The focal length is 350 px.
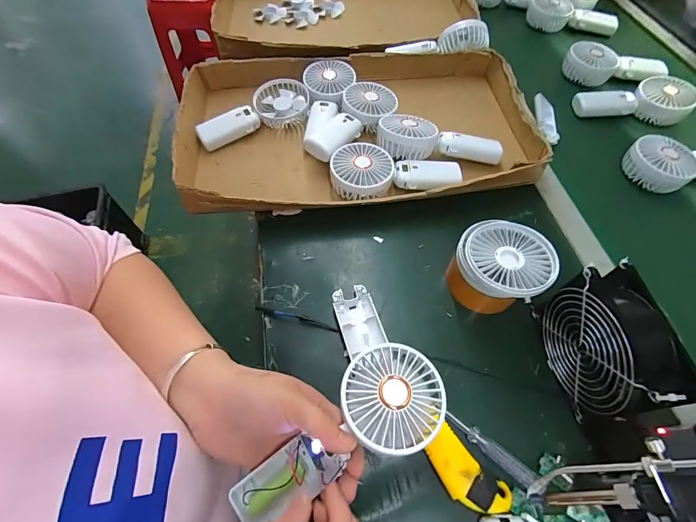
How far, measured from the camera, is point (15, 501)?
0.584 ft

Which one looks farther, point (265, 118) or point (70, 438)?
point (265, 118)

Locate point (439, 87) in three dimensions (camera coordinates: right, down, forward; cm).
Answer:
(17.1, -32.7, 62.9)

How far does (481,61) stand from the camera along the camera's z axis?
0.593 meters

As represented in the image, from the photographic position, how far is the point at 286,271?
1.450ft

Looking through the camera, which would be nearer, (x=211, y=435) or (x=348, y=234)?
(x=211, y=435)

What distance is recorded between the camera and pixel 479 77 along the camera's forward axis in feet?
2.004

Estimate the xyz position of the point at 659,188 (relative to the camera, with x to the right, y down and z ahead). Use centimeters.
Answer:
(44.9, -10.5, 47.8)

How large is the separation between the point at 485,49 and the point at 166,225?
1.655 metres

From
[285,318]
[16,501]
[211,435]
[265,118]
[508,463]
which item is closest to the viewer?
[16,501]

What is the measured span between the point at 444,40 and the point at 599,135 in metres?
0.313

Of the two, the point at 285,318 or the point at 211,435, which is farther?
the point at 285,318

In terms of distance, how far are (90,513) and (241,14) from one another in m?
0.915

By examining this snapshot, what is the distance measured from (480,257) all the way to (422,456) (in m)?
0.201

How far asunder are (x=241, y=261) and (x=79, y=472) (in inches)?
45.18

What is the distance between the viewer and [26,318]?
210mm

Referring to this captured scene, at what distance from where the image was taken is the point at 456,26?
572 mm

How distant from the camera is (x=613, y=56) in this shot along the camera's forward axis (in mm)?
594

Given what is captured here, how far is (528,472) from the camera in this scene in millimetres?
320

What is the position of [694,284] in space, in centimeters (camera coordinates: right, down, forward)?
(50.3, 3.4, 48.5)

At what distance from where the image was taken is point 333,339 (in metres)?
0.398

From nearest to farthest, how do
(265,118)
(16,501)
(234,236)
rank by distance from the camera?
(16,501) → (265,118) → (234,236)

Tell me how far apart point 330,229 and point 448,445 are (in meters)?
0.294
